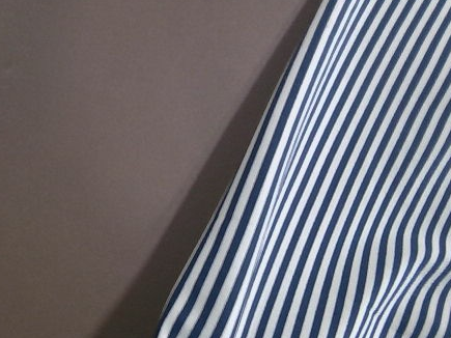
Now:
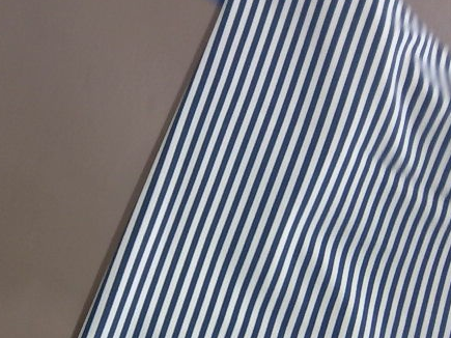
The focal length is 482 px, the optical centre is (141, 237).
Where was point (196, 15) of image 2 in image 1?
out of view
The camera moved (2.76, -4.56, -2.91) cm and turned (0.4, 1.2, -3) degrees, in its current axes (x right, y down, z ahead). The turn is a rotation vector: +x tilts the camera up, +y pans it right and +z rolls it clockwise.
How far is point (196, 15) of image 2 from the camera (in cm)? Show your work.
Match in image 1: out of view, so can't triangulate
Estimated depth ≈ 25.0 cm
